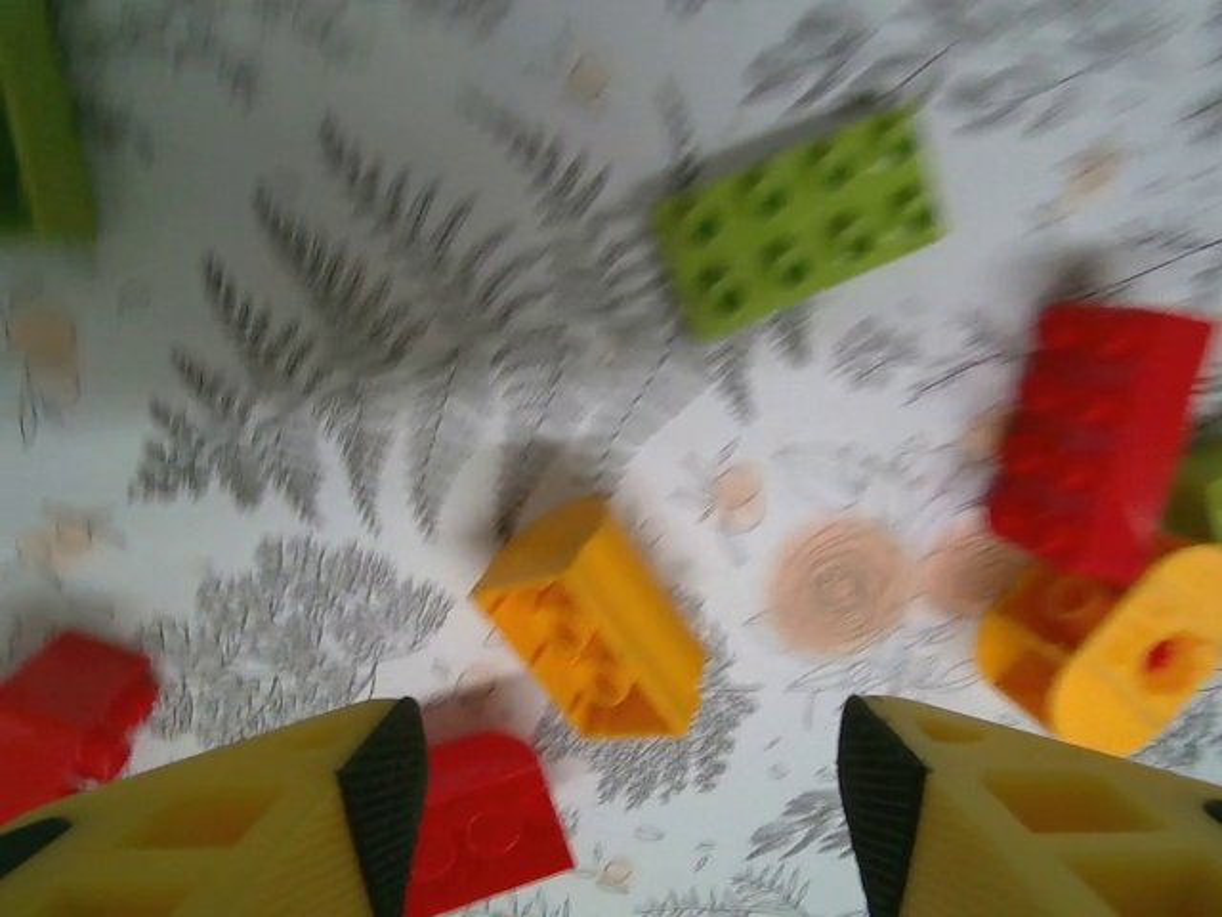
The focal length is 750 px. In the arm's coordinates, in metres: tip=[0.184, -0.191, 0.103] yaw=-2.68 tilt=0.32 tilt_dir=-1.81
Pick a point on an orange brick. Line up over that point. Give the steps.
Orange brick: at (589, 616)
Going straight down, the gripper lands at: (568, 576)
Gap right in the image ≈ 0.004 m
Gap up in the image ≈ -0.008 m
Image right, in the arm's axes = (cos(yaw), sin(yaw)) = (cos(-2.68), sin(-2.68)) = (-0.895, -0.445)
Image up, in the arm's axes = (-sin(yaw), cos(yaw)) = (0.445, -0.895)
Move = gap right × image right + gap up × image up = 0.004 × (-0.895, -0.445) + (-0.008) × (0.445, -0.895) = (-0.007, 0.005) m
Target = tip + move = (0.184, -0.191) + (-0.007, 0.005) = (0.177, -0.186) m
Length of the move = √((-0.007)² + 0.005²) = 0.009 m
Lined up to begin with (within 0.02 m)? 0.009 < 0.02, so yes
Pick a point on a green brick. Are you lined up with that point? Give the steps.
Green brick: at (800, 214)
Going straight down, the gripper lands at: (568, 576)
Gap right in the image ≈ 0.058 m
Gap up in the image ≈ 0.071 m
Image right, in the arm's axes = (cos(yaw), sin(yaw)) = (cos(-2.68), sin(-2.68)) = (-0.895, -0.445)
Image up, in the arm's axes = (-sin(yaw), cos(yaw)) = (0.445, -0.895)
Move = gap right × image right + gap up × image up = 0.058 × (-0.895, -0.445) + 0.071 × (0.445, -0.895) = (-0.020, -0.089) m
Target = tip + move = (0.184, -0.191) + (-0.020, -0.089) = (0.164, -0.280) m
Length of the move = √((-0.020)² + (-0.089)²) = 0.091 m
Lined up (within 0.02 m)? 0.091 ≥ 0.02, so no
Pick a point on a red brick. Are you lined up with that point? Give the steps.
Red brick: at (480, 824)
Going straight down, the gripper lands at: (568, 576)
Gap right in the image ≈ -0.020 m
Gap up in the image ≈ -0.064 m
Image right, in the arm's axes = (cos(yaw), sin(yaw)) = (cos(-2.68), sin(-2.68)) = (-0.895, -0.445)
Image up, in the arm's axes = (-sin(yaw), cos(yaw)) = (0.445, -0.895)
Move = gap right × image right + gap up × image up = -0.020 × (-0.895, -0.445) + (-0.064) × (0.445, -0.895) = (-0.011, 0.066) m
Target = tip + move = (0.184, -0.191) + (-0.011, 0.066) = (0.173, -0.125) m
Length of the move = √((-0.011)² + 0.066²) = 0.067 m
Lined up (within 0.02 m)? 0.067 ≥ 0.02, so no
